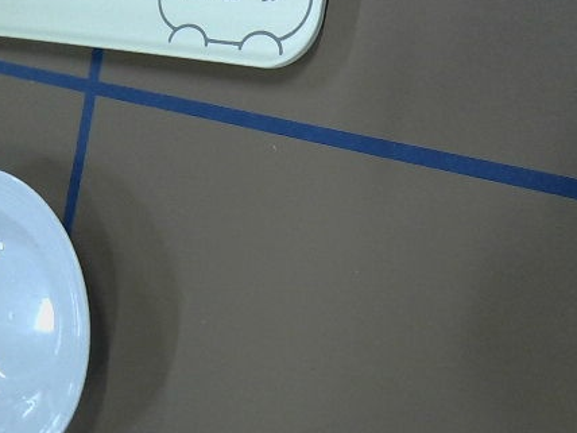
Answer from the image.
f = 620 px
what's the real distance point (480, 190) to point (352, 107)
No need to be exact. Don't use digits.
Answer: nine centimetres
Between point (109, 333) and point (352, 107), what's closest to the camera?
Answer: point (352, 107)
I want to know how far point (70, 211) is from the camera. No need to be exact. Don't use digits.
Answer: forty-seven centimetres
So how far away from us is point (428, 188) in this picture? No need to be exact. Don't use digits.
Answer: thirty-four centimetres
